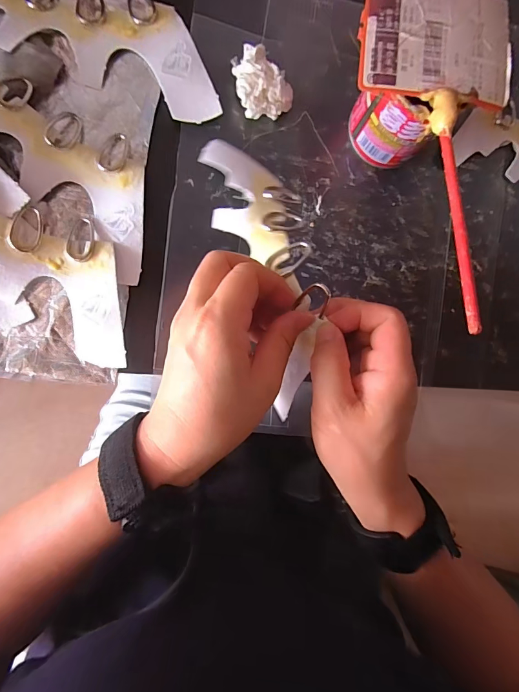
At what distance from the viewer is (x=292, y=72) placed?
11.42 inches

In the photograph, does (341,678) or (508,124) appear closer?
(341,678)

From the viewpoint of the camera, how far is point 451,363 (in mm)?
304

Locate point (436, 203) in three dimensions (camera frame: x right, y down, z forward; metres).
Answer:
(0.149, -0.120, 0.303)

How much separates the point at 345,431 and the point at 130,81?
301 mm

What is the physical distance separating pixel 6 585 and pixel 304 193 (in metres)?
0.316

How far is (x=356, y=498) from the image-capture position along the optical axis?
206mm

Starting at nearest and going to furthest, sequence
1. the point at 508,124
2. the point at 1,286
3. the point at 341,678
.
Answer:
the point at 341,678 → the point at 1,286 → the point at 508,124

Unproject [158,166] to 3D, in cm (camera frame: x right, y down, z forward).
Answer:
(-7.7, -13.7, 27.5)

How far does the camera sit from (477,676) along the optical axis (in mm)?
216

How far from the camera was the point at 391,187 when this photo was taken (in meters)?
0.300

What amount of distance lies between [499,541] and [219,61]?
1.479 meters

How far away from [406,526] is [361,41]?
0.967 ft

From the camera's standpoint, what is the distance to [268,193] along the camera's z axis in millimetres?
265

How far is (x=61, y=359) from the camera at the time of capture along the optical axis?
0.272 metres

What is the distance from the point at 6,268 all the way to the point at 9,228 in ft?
0.093

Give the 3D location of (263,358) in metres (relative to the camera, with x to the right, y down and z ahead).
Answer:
(0.002, 0.007, 0.195)

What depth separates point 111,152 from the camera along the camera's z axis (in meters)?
0.274

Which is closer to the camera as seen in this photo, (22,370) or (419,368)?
(22,370)

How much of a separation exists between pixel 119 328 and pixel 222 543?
0.571 feet

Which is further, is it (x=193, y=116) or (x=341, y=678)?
(x=193, y=116)

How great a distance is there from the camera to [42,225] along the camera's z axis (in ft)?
0.868

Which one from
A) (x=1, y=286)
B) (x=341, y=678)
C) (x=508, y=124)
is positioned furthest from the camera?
(x=508, y=124)
